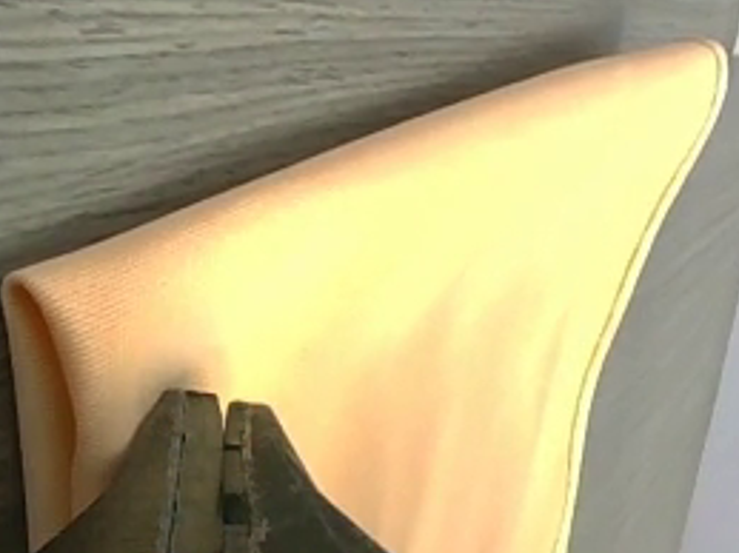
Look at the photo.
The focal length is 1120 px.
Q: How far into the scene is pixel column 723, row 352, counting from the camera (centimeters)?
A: 72 cm
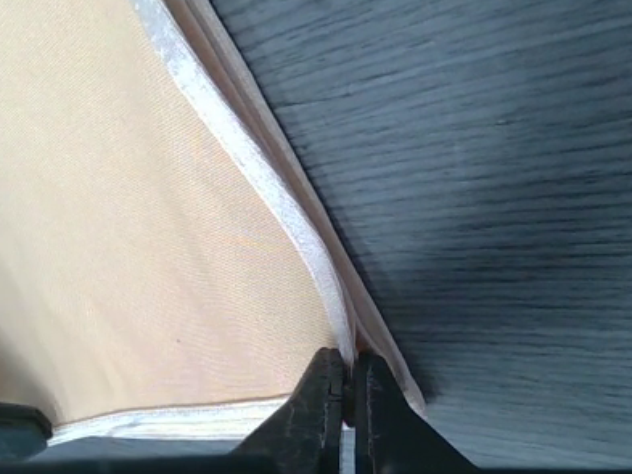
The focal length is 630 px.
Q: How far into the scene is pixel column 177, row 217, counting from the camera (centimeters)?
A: 17 cm
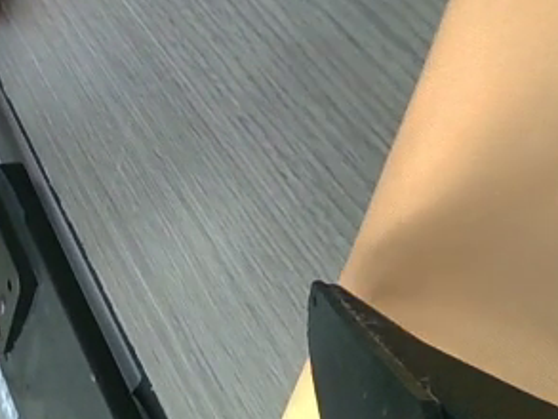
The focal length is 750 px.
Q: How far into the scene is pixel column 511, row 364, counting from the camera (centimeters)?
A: 15 cm
